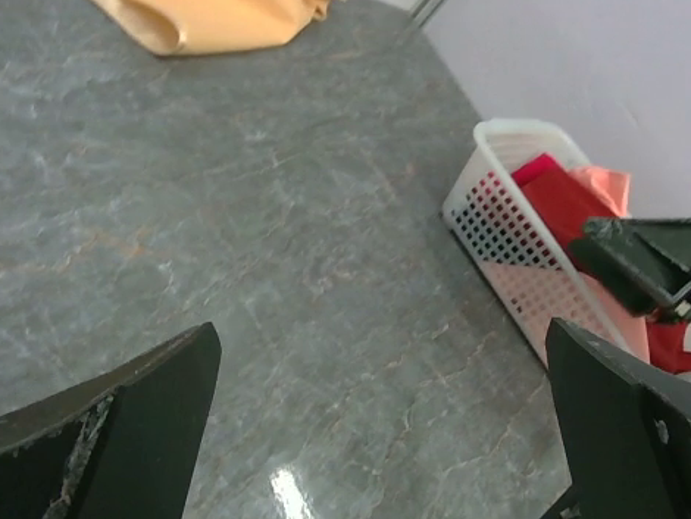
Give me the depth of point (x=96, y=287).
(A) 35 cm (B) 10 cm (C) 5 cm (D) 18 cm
(A)

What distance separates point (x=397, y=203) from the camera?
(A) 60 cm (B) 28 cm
(A)

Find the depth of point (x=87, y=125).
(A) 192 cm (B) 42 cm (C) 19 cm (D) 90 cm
(B)

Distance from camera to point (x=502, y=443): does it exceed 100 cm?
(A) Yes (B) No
(B)

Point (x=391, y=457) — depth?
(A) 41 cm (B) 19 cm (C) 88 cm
(A)

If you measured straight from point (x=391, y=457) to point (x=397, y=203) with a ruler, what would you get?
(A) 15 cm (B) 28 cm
(B)

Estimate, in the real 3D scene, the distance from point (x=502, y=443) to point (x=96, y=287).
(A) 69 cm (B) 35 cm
(B)

